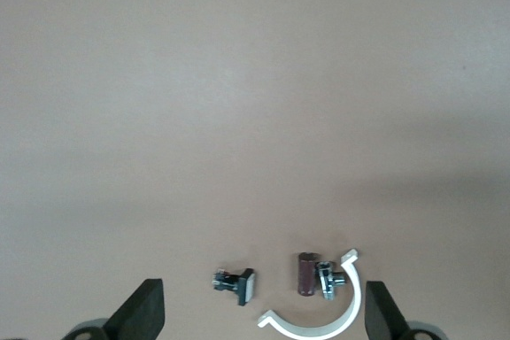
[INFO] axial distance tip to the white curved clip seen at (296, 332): 37 cm
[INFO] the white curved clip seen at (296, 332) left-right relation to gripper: right
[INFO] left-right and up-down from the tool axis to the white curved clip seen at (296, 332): 3 cm to the right / 23 cm down
